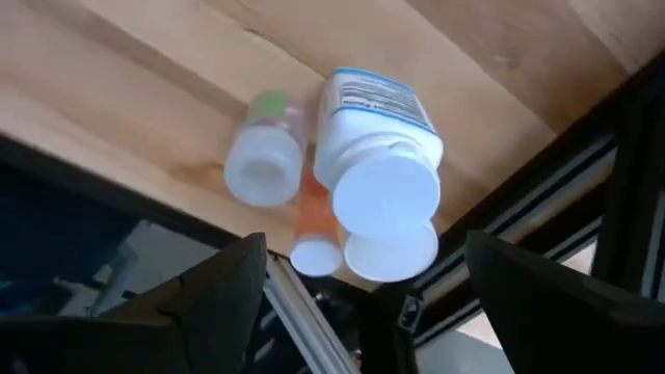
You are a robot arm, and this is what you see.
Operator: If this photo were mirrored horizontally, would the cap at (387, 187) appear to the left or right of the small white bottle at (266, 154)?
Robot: Left
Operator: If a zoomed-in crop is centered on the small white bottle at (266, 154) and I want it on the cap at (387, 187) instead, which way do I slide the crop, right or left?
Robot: Right
